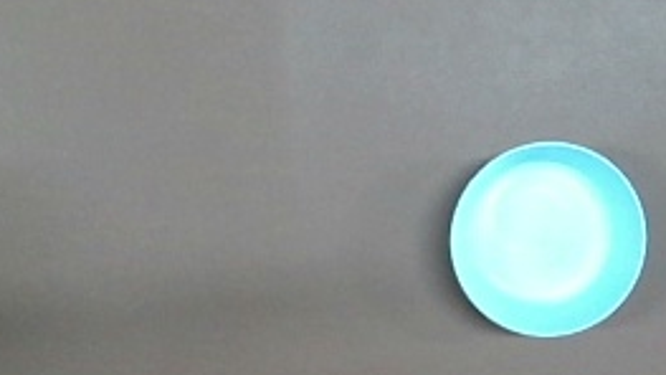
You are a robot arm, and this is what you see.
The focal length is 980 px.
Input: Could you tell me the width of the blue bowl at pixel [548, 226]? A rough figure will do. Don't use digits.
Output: one hundred twenty millimetres
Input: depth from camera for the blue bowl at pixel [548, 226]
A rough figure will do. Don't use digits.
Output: six hundred twenty-four millimetres
